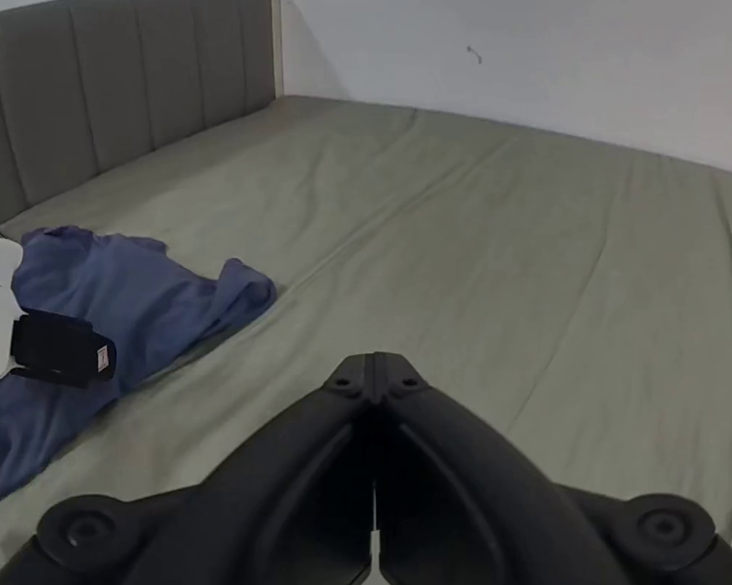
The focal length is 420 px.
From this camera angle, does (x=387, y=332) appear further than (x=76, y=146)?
No

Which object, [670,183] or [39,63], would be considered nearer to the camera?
[39,63]

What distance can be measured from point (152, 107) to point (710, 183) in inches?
48.36

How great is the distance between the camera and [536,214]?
579 mm

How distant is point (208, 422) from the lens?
323mm

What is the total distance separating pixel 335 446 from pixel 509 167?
0.73 meters

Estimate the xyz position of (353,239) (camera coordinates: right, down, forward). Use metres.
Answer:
(-0.016, -0.068, 0.530)

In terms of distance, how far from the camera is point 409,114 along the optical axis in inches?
38.02

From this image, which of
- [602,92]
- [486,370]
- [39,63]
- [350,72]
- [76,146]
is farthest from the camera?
[350,72]

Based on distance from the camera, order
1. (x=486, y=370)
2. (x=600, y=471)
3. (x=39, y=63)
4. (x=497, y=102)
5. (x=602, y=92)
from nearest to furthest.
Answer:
(x=600, y=471) < (x=486, y=370) < (x=39, y=63) < (x=602, y=92) < (x=497, y=102)

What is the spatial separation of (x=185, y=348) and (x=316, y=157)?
0.48 metres

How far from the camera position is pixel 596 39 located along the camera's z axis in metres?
0.73

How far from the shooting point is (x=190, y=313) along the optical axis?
1.263ft

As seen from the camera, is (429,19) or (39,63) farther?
(429,19)

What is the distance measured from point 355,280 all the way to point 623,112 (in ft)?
2.67

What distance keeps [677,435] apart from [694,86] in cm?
86.1

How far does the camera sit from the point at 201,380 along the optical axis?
0.35 meters

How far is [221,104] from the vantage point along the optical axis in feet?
3.03

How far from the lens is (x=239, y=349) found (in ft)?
1.26

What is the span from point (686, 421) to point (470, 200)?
0.43 metres

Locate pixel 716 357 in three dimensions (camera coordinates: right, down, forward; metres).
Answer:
(0.370, 0.096, 0.347)

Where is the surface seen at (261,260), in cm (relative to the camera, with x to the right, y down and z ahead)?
(-12.5, -3.6, 49.3)

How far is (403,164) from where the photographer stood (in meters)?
0.71
